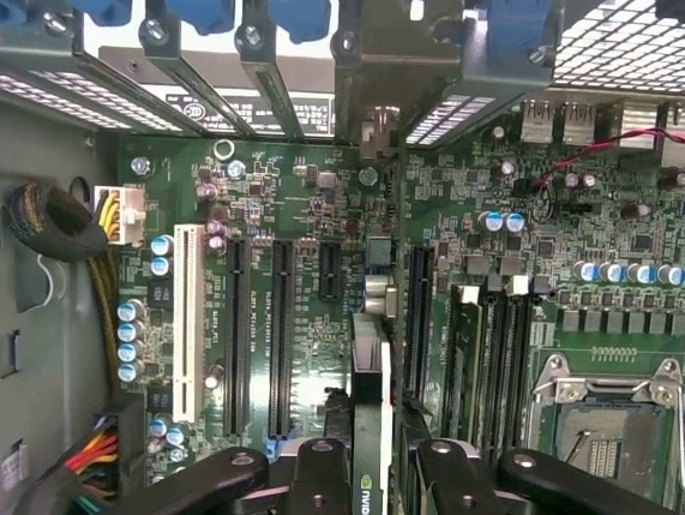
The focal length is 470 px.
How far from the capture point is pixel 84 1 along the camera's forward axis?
8.9 centimetres

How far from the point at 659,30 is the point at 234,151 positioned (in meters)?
0.158

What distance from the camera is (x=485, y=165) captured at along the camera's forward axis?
0.693 feet

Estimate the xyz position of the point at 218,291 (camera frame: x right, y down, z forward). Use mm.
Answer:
(-55, 15, 213)

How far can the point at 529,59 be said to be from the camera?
3.97 inches

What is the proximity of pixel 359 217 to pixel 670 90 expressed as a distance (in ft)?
0.423

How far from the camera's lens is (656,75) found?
154 millimetres

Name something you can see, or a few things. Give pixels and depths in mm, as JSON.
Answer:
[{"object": "gpu", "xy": [368, 415], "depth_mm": 138}, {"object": "motherboard", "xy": [326, 198], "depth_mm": 212}, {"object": "CPU socket", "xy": [605, 432], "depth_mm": 221}]

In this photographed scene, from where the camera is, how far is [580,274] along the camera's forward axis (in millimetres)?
209

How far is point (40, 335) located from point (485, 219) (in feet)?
0.597

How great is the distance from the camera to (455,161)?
8.31 inches

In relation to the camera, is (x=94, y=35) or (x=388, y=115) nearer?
(x=94, y=35)

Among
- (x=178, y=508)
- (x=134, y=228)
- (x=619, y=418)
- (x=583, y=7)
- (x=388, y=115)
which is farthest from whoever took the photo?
(x=619, y=418)

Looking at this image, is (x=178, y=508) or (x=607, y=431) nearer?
(x=178, y=508)

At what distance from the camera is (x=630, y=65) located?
5.75 inches

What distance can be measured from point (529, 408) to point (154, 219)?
0.194 meters

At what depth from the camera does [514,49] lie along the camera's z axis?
0.319 feet

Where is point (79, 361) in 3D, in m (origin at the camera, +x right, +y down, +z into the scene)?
(-0.109, 0.043, 0.196)
